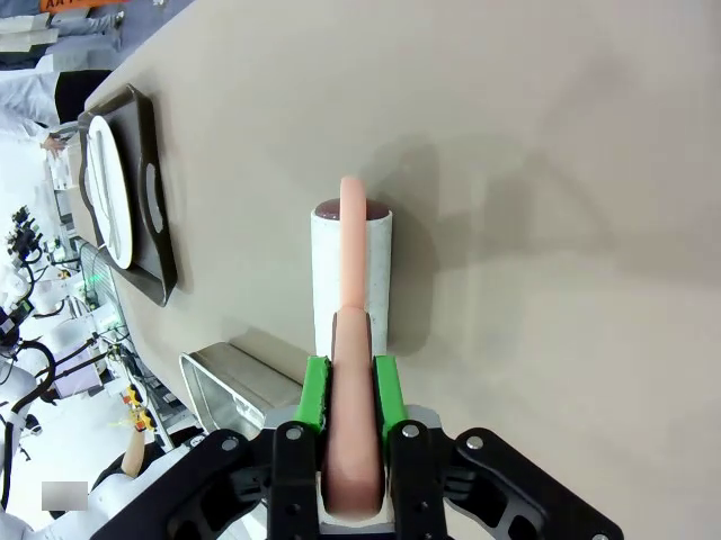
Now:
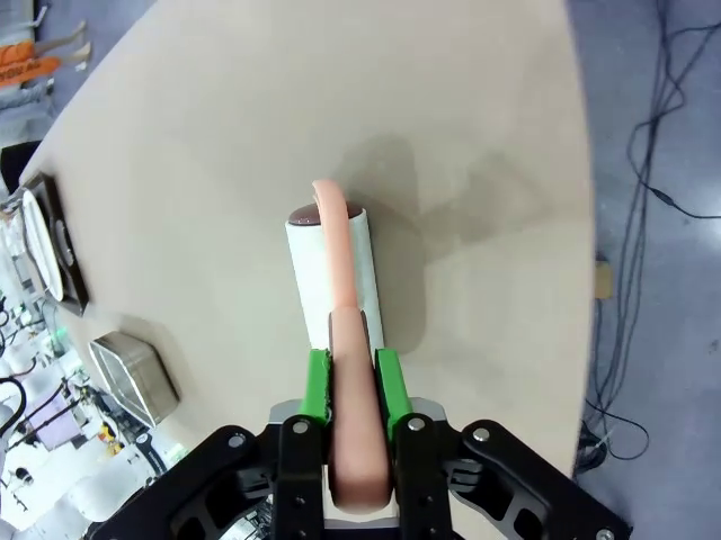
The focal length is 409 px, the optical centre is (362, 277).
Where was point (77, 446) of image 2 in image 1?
[92, 393]
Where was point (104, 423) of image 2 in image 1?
[131, 386]
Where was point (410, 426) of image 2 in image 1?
on the gripper
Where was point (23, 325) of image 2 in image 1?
[54, 262]
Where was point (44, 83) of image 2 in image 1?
[113, 15]
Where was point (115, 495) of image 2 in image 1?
hidden
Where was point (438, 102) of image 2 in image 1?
out of view
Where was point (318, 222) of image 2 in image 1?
moved
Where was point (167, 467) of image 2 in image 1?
hidden
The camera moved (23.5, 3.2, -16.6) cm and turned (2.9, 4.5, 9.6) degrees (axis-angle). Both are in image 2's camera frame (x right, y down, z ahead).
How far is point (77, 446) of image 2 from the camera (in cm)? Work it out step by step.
In image 1: (92, 393)
Lens distortion: too large to triangulate
Estimated depth ≈ 261.0 cm
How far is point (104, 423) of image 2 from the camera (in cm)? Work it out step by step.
In image 1: (131, 386)
Lens distortion: too large to triangulate
Estimated depth ≈ 184.4 cm
